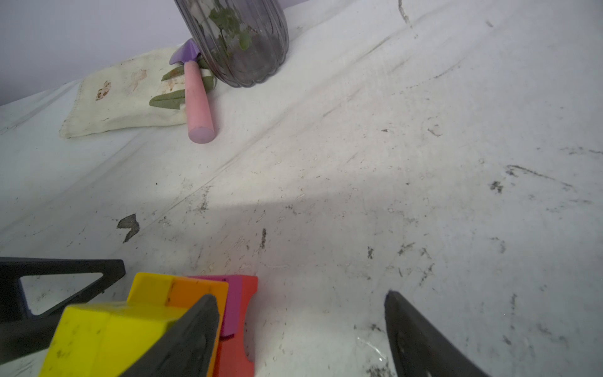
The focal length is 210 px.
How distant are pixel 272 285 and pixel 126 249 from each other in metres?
0.16

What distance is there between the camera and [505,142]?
15.5 cm

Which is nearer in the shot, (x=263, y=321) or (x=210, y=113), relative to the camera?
(x=263, y=321)

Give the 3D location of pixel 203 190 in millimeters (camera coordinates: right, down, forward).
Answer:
(-94, 8, 213)

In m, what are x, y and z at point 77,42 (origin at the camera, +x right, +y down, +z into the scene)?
(-0.360, -0.213, 0.345)

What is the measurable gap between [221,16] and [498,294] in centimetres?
28.2

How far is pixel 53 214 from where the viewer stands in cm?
26.2

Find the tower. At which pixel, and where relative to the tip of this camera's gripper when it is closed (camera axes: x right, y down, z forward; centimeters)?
[147, 326], offset (-5.7, 0.1, -1.3)

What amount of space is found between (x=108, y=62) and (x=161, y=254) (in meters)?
0.38

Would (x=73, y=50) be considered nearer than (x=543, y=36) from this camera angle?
No

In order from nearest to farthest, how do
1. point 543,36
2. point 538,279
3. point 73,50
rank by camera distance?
point 538,279, point 543,36, point 73,50

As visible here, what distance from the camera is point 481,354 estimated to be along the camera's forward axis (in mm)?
117

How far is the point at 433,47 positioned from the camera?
20.3cm

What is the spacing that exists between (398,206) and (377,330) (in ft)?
0.26

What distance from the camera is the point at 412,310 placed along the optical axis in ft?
0.26

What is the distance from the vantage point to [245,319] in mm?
156

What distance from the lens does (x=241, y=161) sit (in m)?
0.21

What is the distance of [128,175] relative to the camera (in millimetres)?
252
